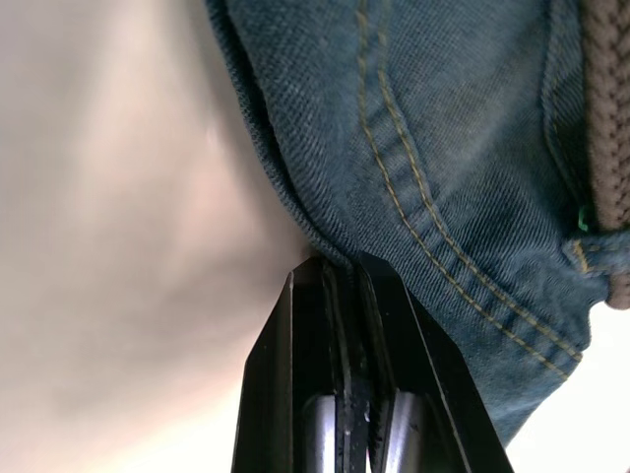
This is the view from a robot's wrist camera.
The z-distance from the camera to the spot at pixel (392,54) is 7.9 centimetres.
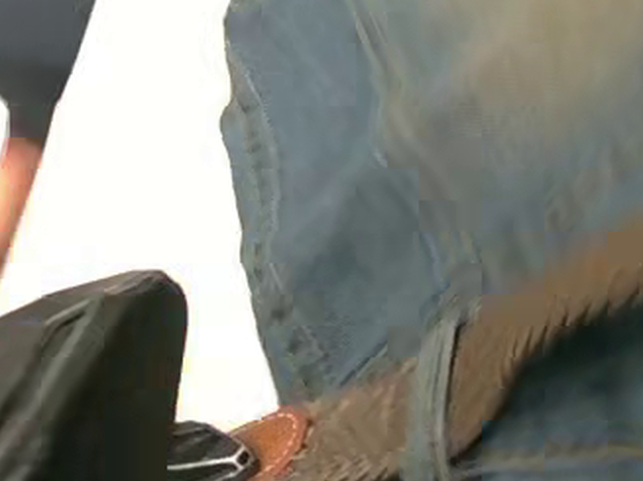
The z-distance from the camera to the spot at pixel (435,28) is 26.0 centimetres.
